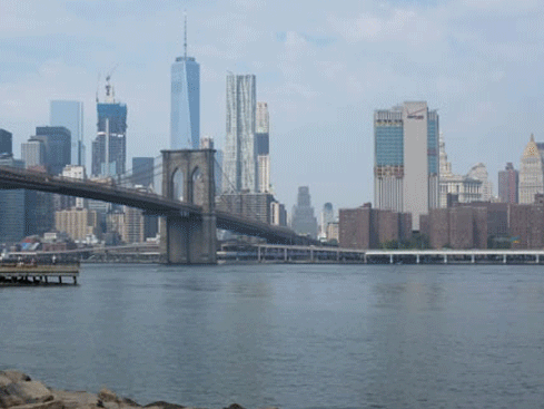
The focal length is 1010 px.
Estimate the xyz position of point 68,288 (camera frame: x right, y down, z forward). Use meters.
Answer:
(-12.79, 5.24, 62.71)

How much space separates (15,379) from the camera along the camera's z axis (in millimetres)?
14395

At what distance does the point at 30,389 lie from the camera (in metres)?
12.1

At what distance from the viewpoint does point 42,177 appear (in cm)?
7584

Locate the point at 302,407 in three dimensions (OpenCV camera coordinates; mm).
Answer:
(513, 3479, 17331)

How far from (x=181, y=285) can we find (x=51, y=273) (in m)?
9.52

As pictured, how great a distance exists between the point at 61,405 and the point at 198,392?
9816mm

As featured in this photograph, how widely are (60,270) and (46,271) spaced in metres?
1.04

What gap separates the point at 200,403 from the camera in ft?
57.5

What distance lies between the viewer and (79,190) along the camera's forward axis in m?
79.1

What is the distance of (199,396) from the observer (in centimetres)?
1859

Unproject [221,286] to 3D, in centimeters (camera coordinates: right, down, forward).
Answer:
(-340, 558, 6812)

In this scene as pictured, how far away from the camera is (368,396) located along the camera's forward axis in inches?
739

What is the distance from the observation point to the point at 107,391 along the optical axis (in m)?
14.1

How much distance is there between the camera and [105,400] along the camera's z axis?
12.7 metres
